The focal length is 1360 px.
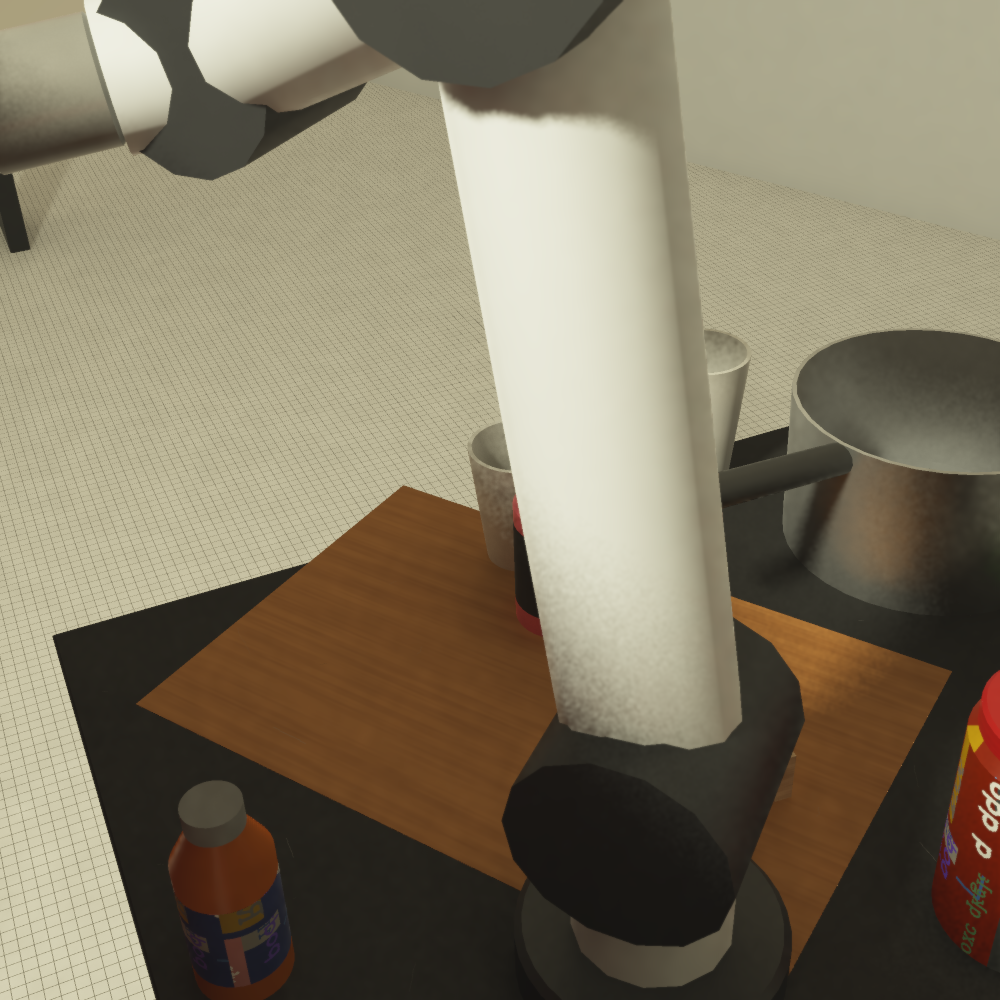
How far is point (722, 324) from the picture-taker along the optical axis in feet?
10.91

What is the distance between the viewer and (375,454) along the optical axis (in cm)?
288.1

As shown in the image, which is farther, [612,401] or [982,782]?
[982,782]

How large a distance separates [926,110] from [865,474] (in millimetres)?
3108

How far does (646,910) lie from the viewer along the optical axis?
1.904ft

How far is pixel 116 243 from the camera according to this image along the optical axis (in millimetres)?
3858

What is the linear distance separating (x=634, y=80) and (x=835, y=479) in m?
0.52

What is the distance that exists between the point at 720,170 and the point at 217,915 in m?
3.83

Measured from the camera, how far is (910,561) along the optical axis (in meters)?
0.89

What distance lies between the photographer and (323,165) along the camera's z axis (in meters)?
4.33

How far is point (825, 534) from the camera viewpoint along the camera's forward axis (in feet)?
3.04

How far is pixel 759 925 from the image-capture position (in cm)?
66.6

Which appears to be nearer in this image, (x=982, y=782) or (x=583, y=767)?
(x=583, y=767)

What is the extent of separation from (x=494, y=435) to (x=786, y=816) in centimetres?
34.1

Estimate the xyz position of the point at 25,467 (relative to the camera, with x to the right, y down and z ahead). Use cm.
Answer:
(-100.6, -6.9, 288.1)

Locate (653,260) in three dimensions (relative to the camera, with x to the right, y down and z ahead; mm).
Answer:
(52, -81, 457)

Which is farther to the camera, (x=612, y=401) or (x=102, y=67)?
(x=102, y=67)
